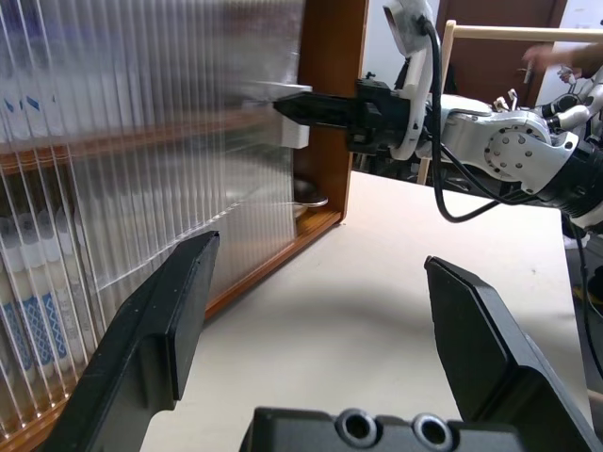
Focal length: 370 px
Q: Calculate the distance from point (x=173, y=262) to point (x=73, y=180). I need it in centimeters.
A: approximately 14.4 cm
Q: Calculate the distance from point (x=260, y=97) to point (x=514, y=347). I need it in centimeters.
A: approximately 27.4 cm
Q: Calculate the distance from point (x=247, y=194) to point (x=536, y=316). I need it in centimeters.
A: approximately 29.3 cm
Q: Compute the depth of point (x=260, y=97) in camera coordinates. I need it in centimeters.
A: approximately 30.1 cm
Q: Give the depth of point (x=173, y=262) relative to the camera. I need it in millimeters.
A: approximately 84 mm
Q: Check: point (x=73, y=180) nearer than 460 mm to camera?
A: yep
